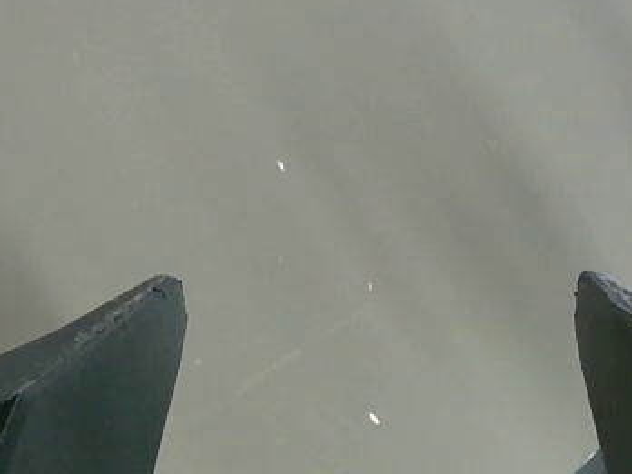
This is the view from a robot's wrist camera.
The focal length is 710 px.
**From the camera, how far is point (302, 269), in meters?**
I'd estimate 0.495 m.

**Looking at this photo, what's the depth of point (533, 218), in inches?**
Somewhere near 22.3 in.

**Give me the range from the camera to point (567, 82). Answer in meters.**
0.623 m or so.

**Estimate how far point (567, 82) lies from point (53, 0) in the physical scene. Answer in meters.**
My estimate is 0.430 m.

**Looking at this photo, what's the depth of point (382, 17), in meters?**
Roughly 0.581 m.

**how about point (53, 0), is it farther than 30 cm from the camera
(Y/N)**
Y

